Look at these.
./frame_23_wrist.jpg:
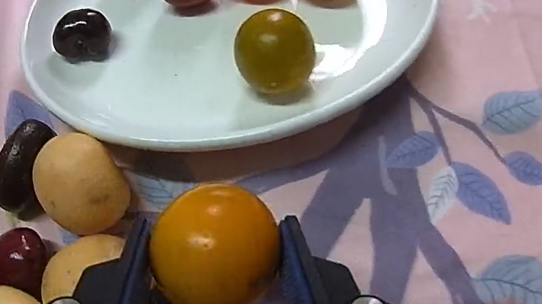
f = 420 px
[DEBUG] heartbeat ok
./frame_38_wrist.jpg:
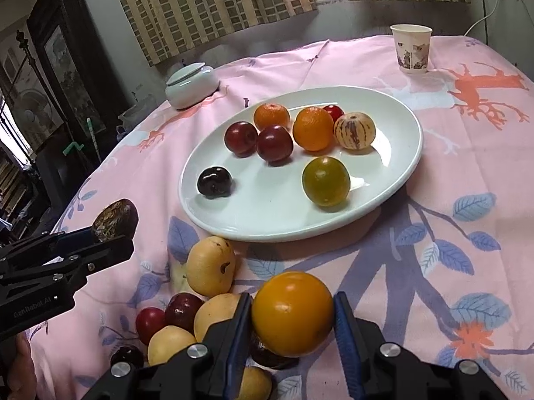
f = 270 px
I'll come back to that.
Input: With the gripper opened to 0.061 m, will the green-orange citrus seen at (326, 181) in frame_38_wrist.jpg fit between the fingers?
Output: yes
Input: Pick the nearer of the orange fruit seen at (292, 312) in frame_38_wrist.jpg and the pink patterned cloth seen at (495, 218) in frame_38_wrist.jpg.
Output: the orange fruit
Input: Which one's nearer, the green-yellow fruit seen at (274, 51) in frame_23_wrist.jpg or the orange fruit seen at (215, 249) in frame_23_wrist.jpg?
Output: the orange fruit
